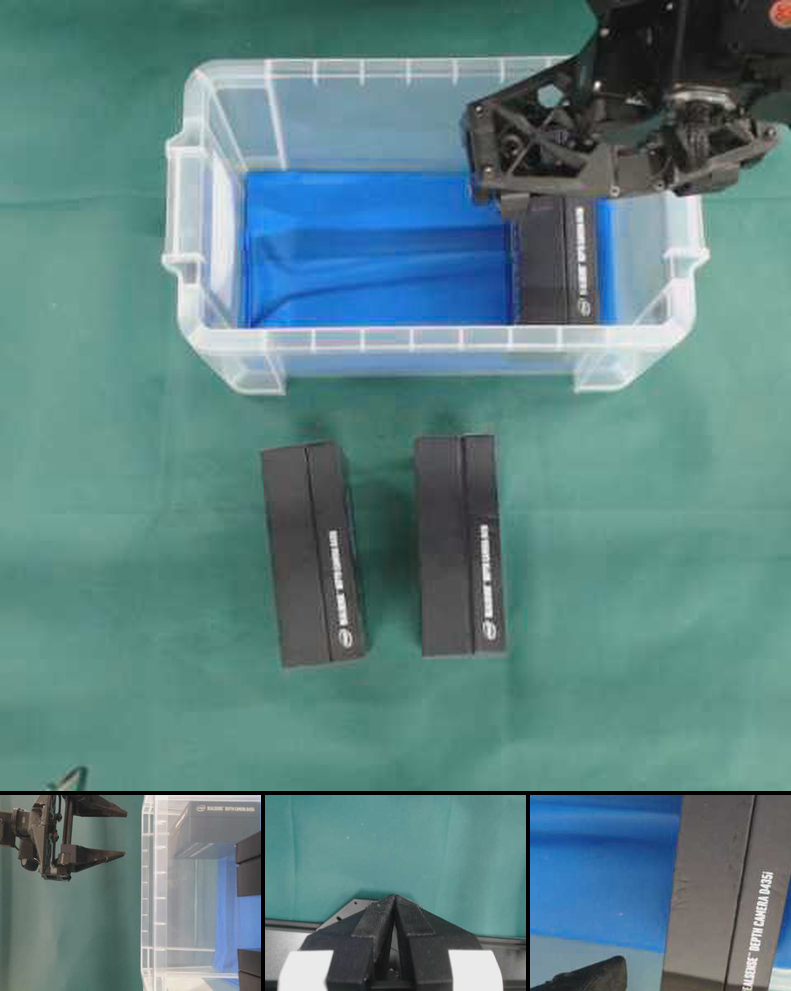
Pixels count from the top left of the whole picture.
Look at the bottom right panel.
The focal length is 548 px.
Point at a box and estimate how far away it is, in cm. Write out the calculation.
Pixel: (737, 881)
Opposite edges: (674, 873), (789, 887)
Apparent span = sqrt((789 - 674)^2 + (887 - 873)^2) = 116 px
True span ≈ 5.2 cm
Distance = focal length * true span / apparent span = 548 * 5.2 / 116 = 24.6 cm
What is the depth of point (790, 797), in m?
0.23
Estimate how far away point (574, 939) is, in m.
0.36
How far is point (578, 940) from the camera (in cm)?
37.1
